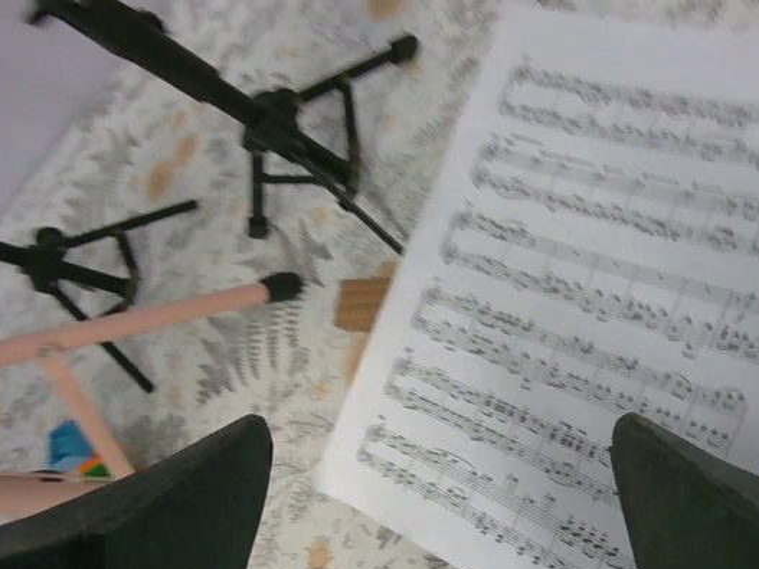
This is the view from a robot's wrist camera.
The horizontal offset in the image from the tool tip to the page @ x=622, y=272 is 3.5 inches to the right.
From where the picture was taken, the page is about 12.0 inches away.
